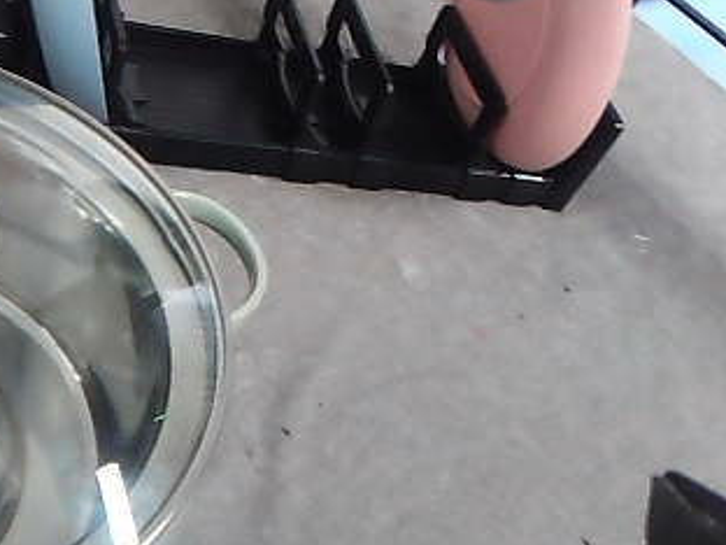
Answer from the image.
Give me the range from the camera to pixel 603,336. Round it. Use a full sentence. In camera coordinates, pixel 603,336 has a depth of 68 centimeters.
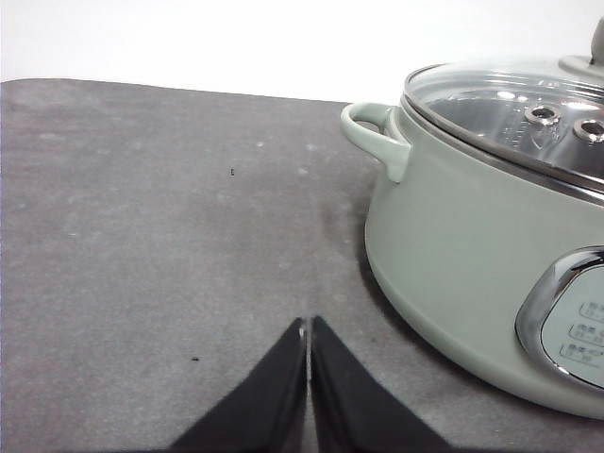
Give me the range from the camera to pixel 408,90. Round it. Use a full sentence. In camera coordinates, pixel 408,90 has a depth of 27 centimeters.
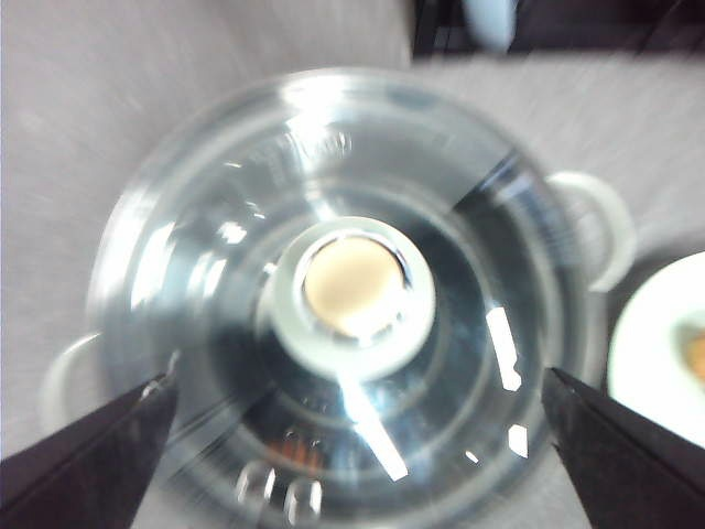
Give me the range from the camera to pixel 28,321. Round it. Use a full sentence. In camera coordinates, pixel 28,321 has a depth of 38 centimeters.
